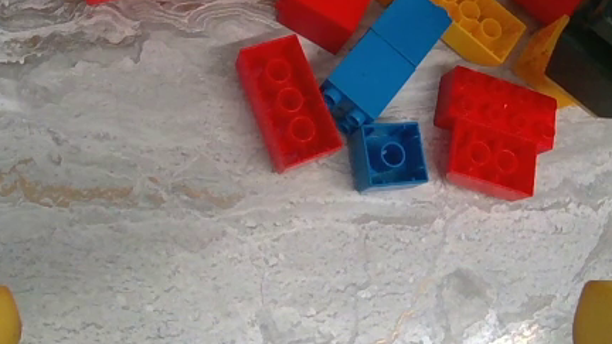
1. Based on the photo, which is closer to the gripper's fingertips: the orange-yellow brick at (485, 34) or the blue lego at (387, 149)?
blue lego
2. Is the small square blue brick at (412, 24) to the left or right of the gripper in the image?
right
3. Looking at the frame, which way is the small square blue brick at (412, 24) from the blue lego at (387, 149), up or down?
up
